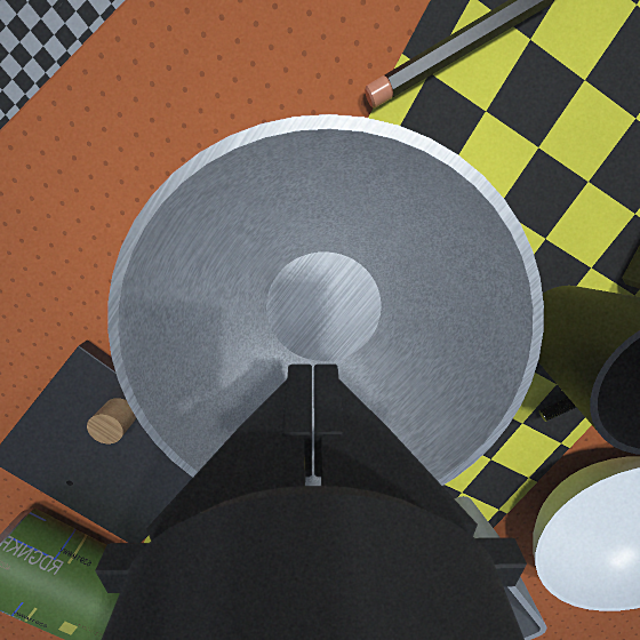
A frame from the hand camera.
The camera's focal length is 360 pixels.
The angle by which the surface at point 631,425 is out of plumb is 8°.
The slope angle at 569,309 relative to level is 82°.
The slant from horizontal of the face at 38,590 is 38°.
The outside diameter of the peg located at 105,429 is 0.02 meters.
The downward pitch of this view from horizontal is 70°.
